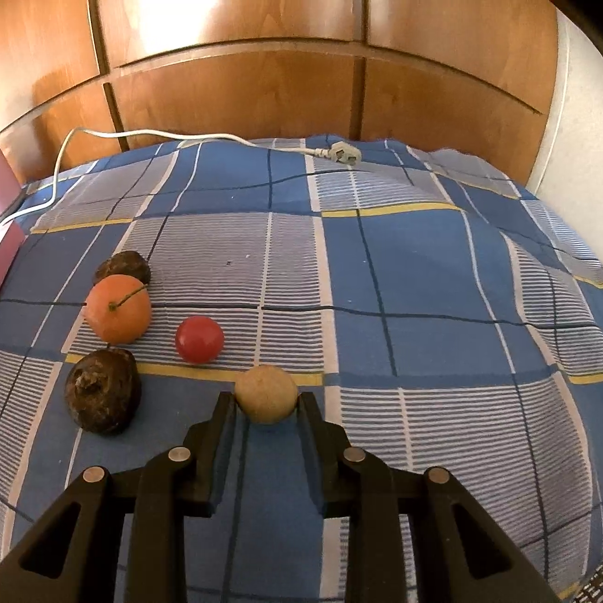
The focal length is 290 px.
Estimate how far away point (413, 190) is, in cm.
21.0
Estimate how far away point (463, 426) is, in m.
0.120
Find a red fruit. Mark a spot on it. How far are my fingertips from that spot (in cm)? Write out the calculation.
Where the fingertips would meet: at (267, 402), depth ≈ 12.9 cm
Red fruit: at (199, 339), depth ≈ 14.0 cm
Forward = object depth − fingertip depth = 14.0 − 12.9 = 1.1 cm
Right of the fingertips ≈ -3.4 cm
Down from the fingertips ≈ -2.9 cm
Total distance = √(forward² + right² + down²) = √(1.1² + (-3.4)² + (-2.9)²) = 4.6 cm
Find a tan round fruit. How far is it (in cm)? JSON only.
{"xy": [266, 392], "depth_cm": 11.2}
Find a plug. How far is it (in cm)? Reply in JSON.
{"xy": [344, 152], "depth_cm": 27.4}
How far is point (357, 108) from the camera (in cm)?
32.3
